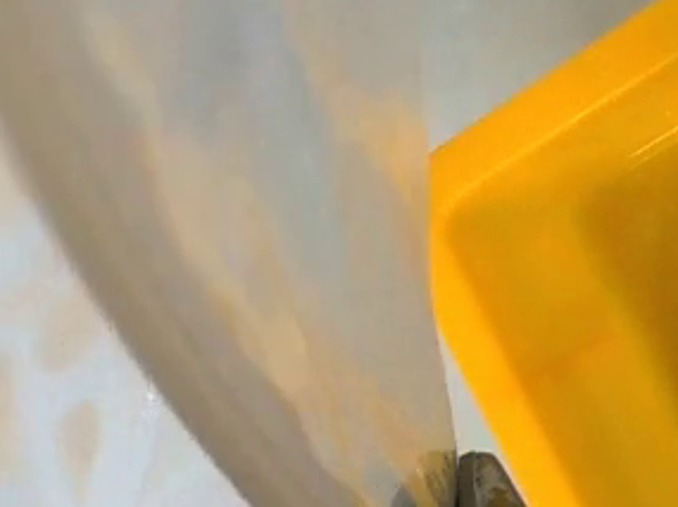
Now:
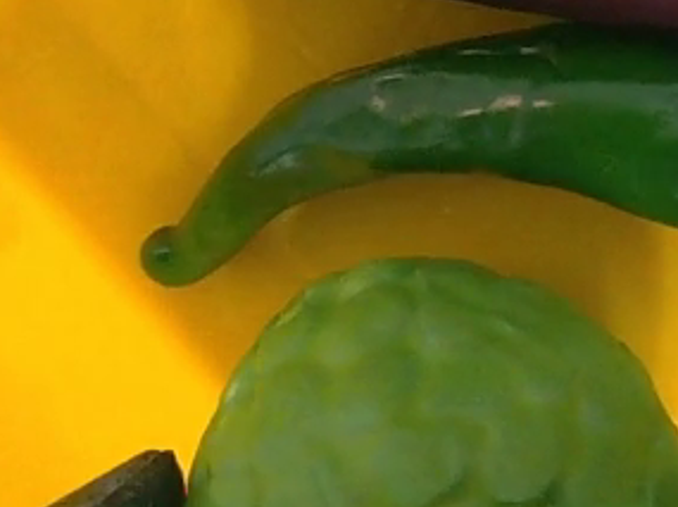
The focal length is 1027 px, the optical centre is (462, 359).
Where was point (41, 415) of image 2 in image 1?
[633, 480]
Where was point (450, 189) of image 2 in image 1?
out of view
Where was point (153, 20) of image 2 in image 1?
out of view
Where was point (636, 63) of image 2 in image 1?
out of view
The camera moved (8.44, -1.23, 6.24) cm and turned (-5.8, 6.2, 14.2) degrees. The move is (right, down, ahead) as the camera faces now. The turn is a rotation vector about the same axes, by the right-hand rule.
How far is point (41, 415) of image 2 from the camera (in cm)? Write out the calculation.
In image 1: (633, 480)
Lens distortion: small
Corrected for the turn = (633, 480) rotated by (5.8, -6.2, -14.2) degrees = (532, 344)
Parallax in x = 532 - 41 = 491 px
Pixels from centre = 532 - 462 = 70 px
Depth = (focal length × move right - pixels from centre × move ahead) / parallax = (1027 × 8.44 - 70 × 6.24) / 491 = (8667.88 - 436.8) / 491 = 8231.08 / 491 = 16.8 cm
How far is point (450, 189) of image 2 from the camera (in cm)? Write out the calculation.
In image 1: out of view, so can't triangulate
Depth ≈ 16.7 cm
